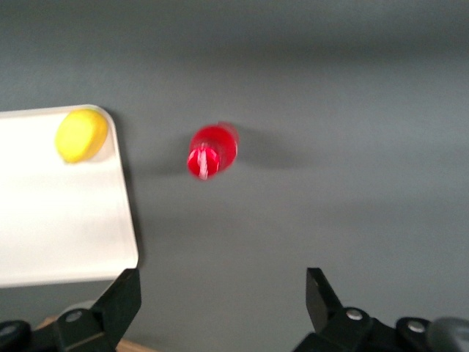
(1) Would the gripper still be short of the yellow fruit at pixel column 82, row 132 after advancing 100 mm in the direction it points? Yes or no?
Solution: yes
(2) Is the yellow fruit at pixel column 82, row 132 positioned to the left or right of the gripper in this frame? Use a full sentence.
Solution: With respect to the fingers, the yellow fruit at pixel column 82, row 132 is located on the left.
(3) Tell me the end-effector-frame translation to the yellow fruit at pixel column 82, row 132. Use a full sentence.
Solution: The TCP reaches the yellow fruit at pixel column 82, row 132 after a tool-frame translation of 184 mm left, 82 mm up and 203 mm forward.
